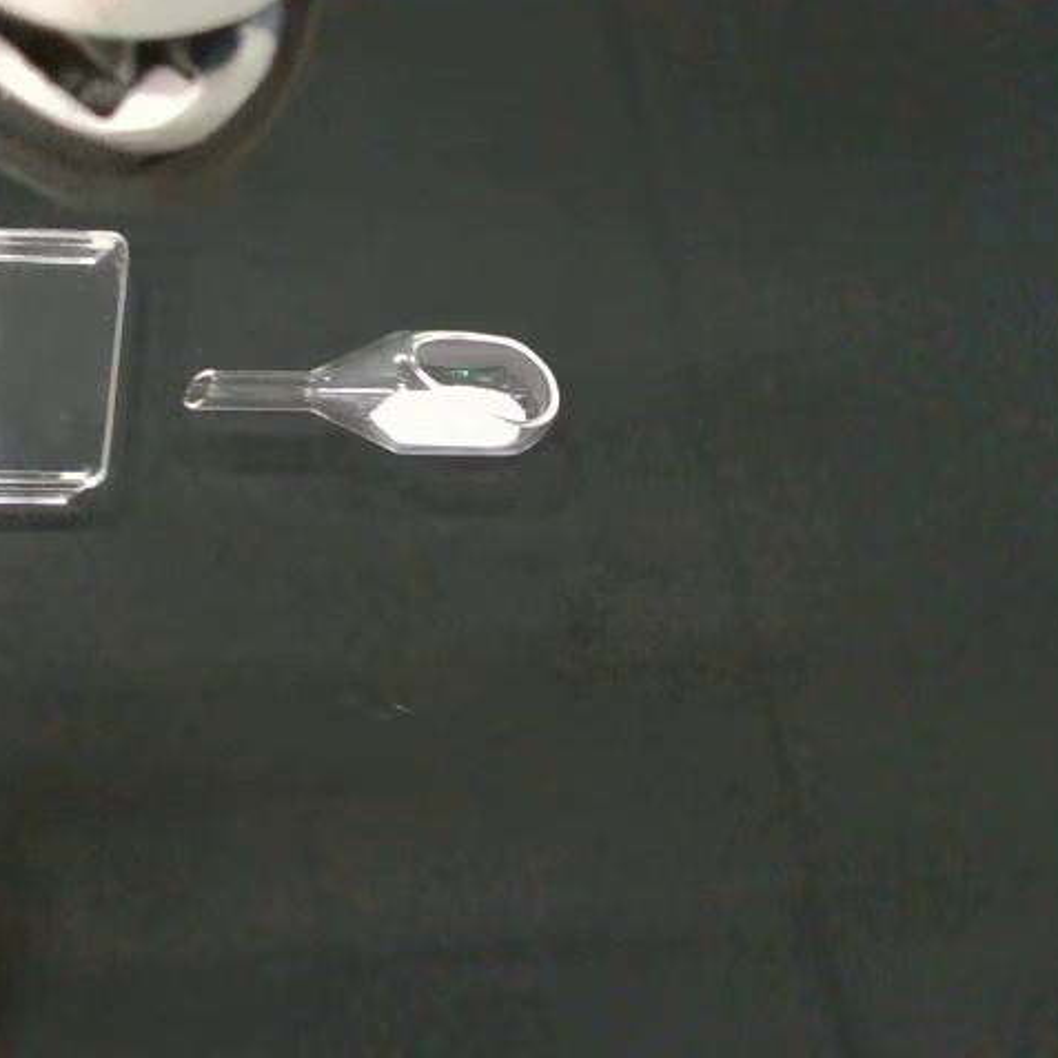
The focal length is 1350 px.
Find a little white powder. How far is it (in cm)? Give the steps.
Pixel: (451, 415)
Edges: (371, 418), (526, 418)
Span in pixels = 526 − 371 = 155 px
Real span ≈ 4.6 cm
Distance from the camera = focal length × real span / span in pixels = 1350 × 4.6 / 155 = 40.1 cm
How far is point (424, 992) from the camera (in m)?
0.31
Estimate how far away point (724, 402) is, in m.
0.41
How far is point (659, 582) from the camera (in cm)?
37.5
